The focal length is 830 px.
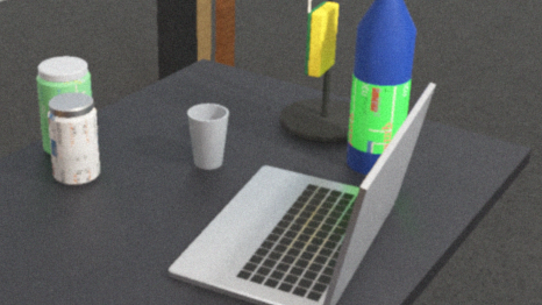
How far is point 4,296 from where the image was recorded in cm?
103.2

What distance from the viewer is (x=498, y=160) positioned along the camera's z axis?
55.24 inches

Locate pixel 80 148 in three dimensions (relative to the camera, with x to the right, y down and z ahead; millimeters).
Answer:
(-289, -6, 1246)

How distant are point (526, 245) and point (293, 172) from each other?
1.757 metres

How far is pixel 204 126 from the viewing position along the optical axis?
1.294 m

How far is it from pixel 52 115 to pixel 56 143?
4.4 centimetres

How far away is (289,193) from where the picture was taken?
1258 mm

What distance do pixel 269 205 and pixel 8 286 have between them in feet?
1.277

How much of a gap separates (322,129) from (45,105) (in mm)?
473

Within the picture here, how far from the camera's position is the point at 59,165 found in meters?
1.260

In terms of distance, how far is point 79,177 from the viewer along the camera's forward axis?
1.268 metres

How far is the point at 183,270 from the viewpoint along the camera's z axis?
1.076 meters

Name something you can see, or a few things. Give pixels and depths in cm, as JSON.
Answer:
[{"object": "bottle", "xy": [380, 76], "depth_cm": 126.1}, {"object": "sponge", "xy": [321, 38], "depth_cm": 131.2}, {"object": "laptop", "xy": [299, 233], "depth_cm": 116.5}, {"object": "cup", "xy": [208, 134], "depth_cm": 130.2}]

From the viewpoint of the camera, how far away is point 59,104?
1.232m

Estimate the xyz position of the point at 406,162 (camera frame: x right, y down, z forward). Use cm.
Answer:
(19.1, 1.4, 119.8)
